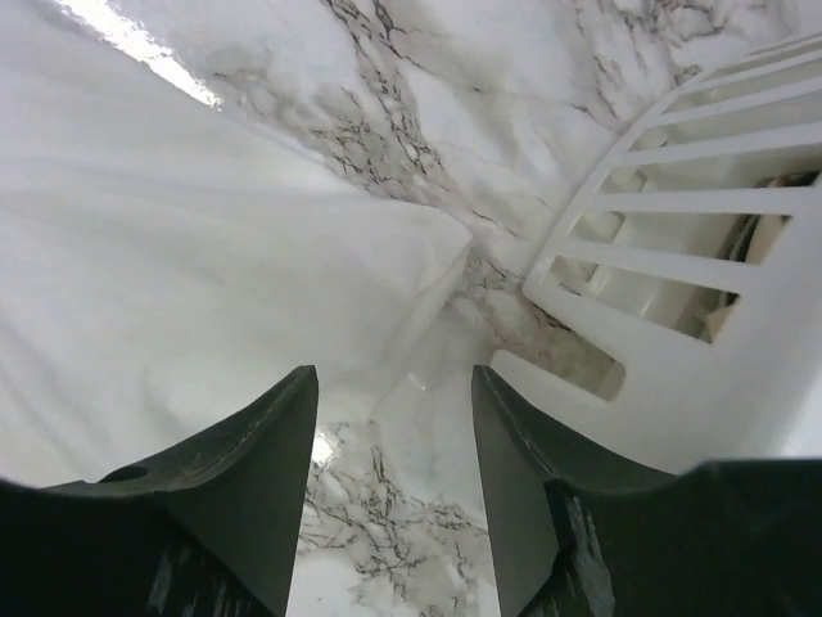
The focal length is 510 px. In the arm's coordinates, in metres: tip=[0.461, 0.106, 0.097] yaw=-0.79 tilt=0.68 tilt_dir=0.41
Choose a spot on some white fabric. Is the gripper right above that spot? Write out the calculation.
White fabric: at (186, 260)
Going straight down, the gripper lands at: (348, 311)
Error right in the picture ≈ -0.064 m
Error up in the picture ≈ 0.026 m
Picture right, in the arm's axes = (cos(yaw), sin(yaw)) = (cos(-0.79), sin(-0.79)) = (0.704, -0.710)
Picture up, in the arm's axes = (-sin(yaw), cos(yaw)) = (0.710, 0.704)
Move = error right × picture right + error up × picture up = -0.064 × (0.704, -0.710) + 0.026 × (0.710, 0.704) = (-0.027, 0.064) m
Target = tip + move = (0.461, 0.106) + (-0.027, 0.064) = (0.434, 0.170) m
Length of the move = √((-0.027)² + 0.064²) = 0.069 m
Lined up (within 0.02 m)? 0.069 ≥ 0.02, so no
